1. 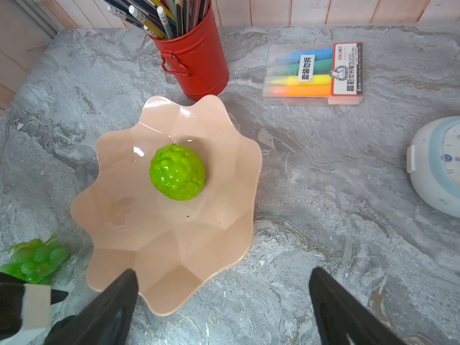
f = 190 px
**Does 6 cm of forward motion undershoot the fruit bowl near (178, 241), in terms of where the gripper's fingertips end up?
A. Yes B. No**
A

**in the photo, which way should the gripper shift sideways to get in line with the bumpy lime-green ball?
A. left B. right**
A

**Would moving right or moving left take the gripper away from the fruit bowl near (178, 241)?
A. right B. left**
A

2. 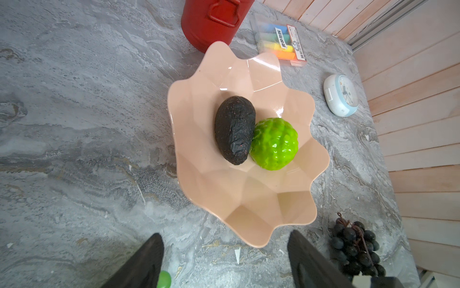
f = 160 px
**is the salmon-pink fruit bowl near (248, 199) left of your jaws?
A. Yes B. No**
B

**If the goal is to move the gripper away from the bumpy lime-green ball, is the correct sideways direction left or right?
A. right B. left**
B

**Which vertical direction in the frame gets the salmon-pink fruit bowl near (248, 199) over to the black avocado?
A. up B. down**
A

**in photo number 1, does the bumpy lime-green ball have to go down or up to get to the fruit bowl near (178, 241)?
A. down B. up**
A

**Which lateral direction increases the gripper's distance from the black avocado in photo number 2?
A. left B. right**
A

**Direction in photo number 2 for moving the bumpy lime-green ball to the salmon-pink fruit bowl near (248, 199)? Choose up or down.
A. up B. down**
B

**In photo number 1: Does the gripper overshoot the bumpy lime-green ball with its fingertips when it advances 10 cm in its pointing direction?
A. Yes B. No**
B

